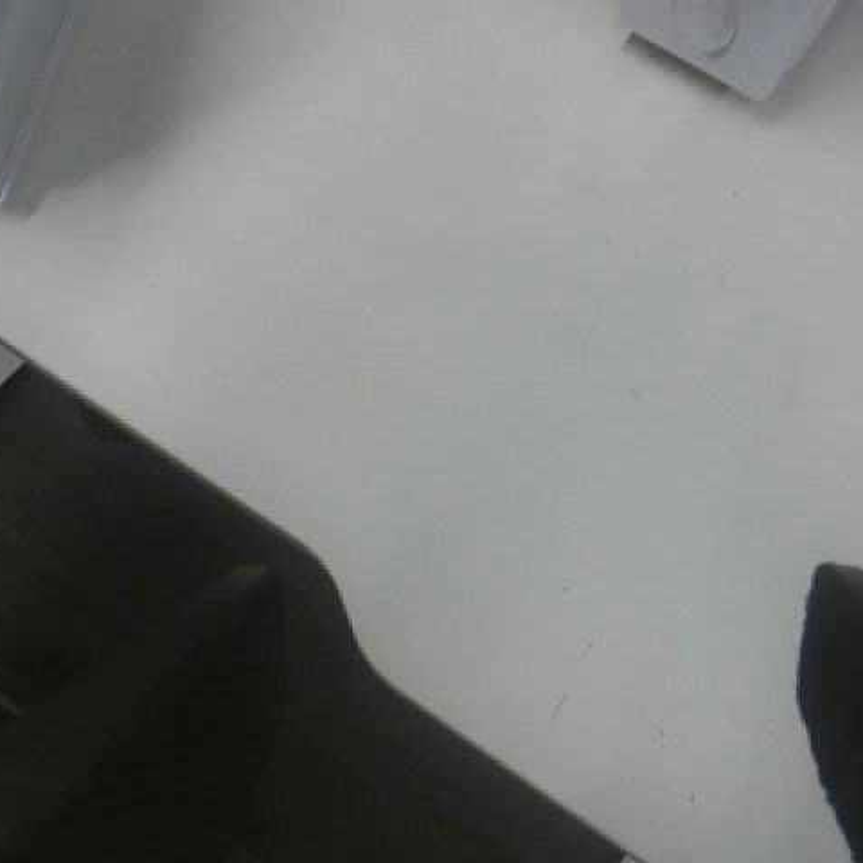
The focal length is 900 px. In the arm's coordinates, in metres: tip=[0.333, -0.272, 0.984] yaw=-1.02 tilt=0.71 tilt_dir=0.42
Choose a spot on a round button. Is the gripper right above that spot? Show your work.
Round button: pixel (714, 35)
Going straight down, the gripper lands at: (464, 684)
Gap right in the picture ≈ 0.120 m
Gap up in the picture ≈ 0.315 m
Picture right, in the arm's axes = (cos(yaw), sin(yaw)) = (cos(-1.02), sin(-1.02)) = (0.523, -0.852)
Picture up, in the arm's axes = (-sin(yaw), cos(yaw)) = (0.852, 0.523)
Move = gap right × picture right + gap up × picture up = 0.120 × (0.523, -0.852) + 0.315 × (0.852, 0.523) = (0.331, 0.063) m
New position = tip + move = (0.333, -0.272) + (0.331, 0.063) = (0.664, -0.209) m
Length of the move = √(0.331² + 0.063²) = 0.337 m
Lined up (within 0.02 m)? 0.337 ≥ 0.02, so no
